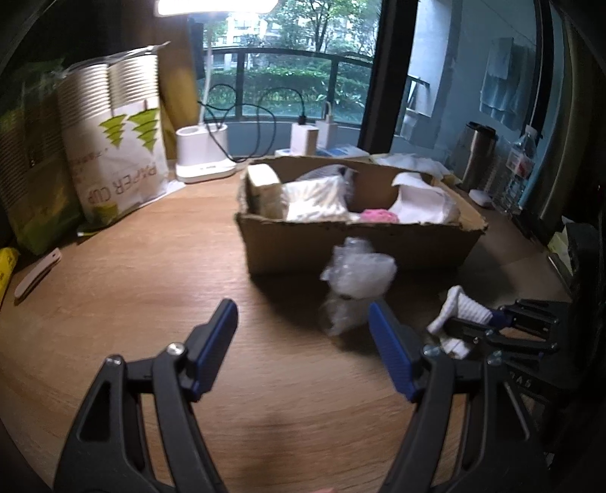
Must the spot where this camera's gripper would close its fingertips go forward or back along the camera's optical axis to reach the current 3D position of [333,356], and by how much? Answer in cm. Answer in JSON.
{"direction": "forward", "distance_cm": 2.7}

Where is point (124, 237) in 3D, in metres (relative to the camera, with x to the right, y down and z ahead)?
(-0.212, -0.008, 0.220)

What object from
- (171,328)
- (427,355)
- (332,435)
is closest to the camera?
(427,355)

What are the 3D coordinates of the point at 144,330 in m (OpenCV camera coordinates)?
(-0.127, 0.069, 0.148)

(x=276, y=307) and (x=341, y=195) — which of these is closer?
(x=276, y=307)

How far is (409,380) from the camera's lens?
0.211 ft

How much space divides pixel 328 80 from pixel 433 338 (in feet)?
1.90

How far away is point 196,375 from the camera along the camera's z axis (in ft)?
0.21

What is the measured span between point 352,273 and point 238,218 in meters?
0.09

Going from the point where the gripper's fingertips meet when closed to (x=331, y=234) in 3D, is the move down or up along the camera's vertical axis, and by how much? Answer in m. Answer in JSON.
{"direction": "up", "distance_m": 0.042}

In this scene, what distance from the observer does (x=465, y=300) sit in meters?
0.16

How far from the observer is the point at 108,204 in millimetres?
215

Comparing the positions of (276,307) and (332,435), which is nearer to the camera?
(332,435)

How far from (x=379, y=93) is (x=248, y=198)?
0.48 m

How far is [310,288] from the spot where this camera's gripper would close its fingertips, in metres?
0.07

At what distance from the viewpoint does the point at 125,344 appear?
13.3 centimetres

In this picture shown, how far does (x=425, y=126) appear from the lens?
1.79 m

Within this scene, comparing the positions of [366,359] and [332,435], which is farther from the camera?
[366,359]

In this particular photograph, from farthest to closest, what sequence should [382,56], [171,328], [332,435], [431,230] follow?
[382,56] → [431,230] → [171,328] → [332,435]

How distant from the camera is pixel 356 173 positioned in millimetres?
272

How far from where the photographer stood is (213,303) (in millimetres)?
181

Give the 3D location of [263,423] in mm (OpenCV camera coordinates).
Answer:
(-23, 114, 114)

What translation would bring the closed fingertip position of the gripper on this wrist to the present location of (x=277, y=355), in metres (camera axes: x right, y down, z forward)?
(-0.016, 0.046, 0.024)

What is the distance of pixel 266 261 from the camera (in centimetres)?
19.5

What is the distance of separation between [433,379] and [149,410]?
168 mm

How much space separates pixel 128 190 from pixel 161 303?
0.17m
